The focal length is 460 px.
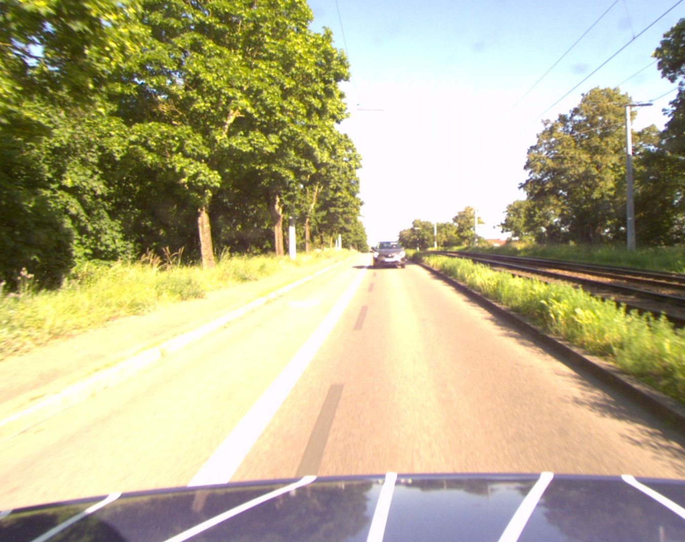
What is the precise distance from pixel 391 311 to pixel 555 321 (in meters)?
4.59

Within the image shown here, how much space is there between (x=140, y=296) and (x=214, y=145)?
6.94 meters

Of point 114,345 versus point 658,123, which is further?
point 658,123

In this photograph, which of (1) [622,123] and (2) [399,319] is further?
(1) [622,123]

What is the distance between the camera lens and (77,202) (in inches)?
616

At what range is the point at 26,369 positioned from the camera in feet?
22.1

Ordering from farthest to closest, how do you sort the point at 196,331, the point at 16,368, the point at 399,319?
the point at 399,319
the point at 196,331
the point at 16,368

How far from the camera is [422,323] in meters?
8.91

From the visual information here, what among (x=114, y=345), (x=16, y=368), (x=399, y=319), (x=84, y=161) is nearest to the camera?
(x=16, y=368)

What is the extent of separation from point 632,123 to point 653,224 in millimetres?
10223

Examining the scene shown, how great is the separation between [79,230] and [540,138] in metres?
34.3

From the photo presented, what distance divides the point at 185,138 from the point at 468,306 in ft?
31.8

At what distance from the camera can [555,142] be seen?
1437 inches

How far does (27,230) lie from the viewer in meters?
12.4

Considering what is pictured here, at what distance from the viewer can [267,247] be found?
174 ft

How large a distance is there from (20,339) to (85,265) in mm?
10078

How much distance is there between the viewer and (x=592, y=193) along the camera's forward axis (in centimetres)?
3531

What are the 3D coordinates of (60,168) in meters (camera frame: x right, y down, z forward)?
(-7.97, -2.97, 14.09)

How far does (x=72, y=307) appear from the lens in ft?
29.7

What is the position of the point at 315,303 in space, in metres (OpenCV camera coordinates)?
(-0.62, 0.87, 12.71)

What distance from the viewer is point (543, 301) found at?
24.1 feet

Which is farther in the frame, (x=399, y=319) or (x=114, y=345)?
(x=399, y=319)

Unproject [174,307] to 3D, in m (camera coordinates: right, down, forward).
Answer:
(-4.02, 0.86, 11.93)
